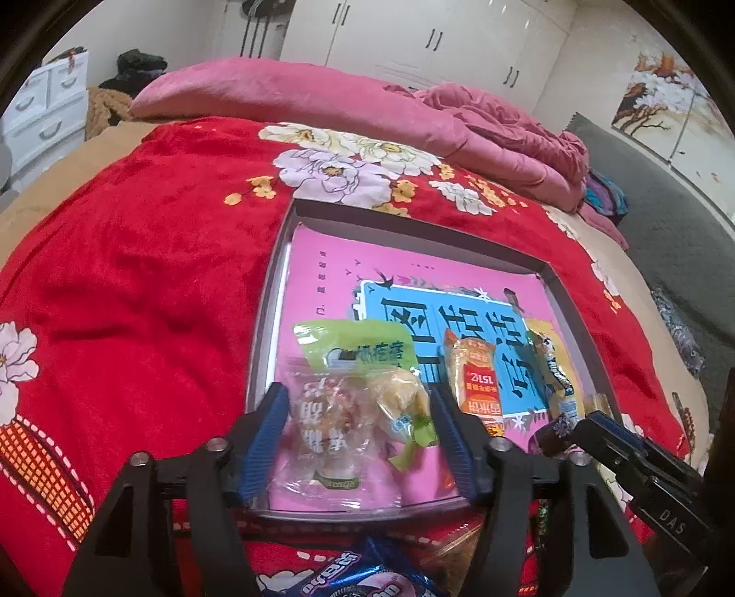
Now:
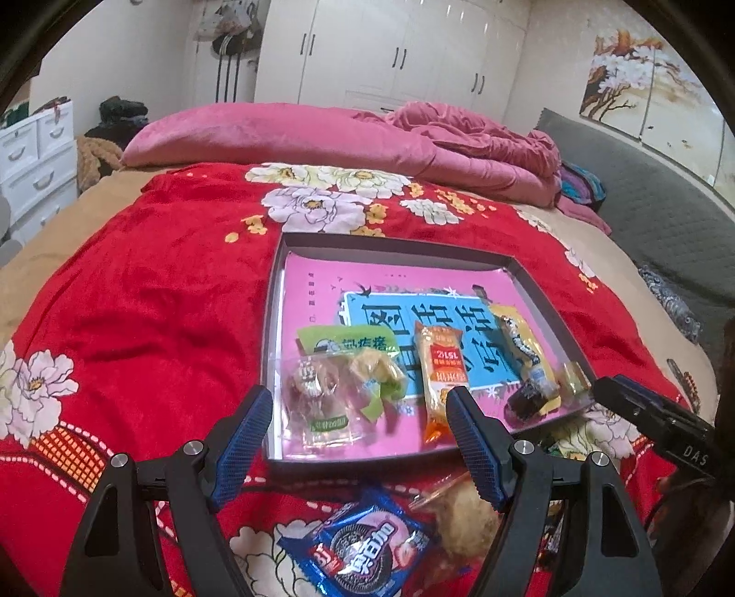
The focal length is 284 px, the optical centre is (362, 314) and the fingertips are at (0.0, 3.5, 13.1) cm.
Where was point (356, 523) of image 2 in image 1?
[357, 584]
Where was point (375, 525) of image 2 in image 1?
[379, 587]
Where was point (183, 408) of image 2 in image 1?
[152, 415]
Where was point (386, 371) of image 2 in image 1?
[419, 404]
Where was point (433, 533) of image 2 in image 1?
[441, 591]
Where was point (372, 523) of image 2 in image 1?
[376, 584]
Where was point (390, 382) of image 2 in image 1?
[419, 416]
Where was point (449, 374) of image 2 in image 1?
[483, 405]
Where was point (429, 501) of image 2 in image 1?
[441, 554]
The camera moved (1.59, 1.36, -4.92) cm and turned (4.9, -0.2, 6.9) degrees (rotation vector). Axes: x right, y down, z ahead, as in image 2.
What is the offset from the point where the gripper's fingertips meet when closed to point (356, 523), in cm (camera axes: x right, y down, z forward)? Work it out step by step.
Same point in image 1: (357, 584)
Lens distortion: too large to triangulate
Depth by eye ≈ 12.2 cm
Right of the camera ≈ -0.3 cm
Down from the camera ≈ 11.2 cm
Offset = (right, down, depth) - fingertips = (-0.3, 11.2, 12.2) - (0.0, 3.5, 13.1) = (-0.3, 7.7, -0.9) cm
Is that point where the fingertips would close? no
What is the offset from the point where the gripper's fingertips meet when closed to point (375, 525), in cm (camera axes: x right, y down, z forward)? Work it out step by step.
Same point in image 1: (379, 587)
Lens distortion: too large to triangulate
Depth by eye ≈ 12.2 cm
Right of the camera ≈ 0.7 cm
Down from the camera ≈ 11.3 cm
Offset = (right, down, depth) - fingertips = (0.7, 11.3, 12.2) - (0.0, 3.5, 13.1) = (0.7, 7.8, -0.9) cm
Is that point where the fingertips would close? no
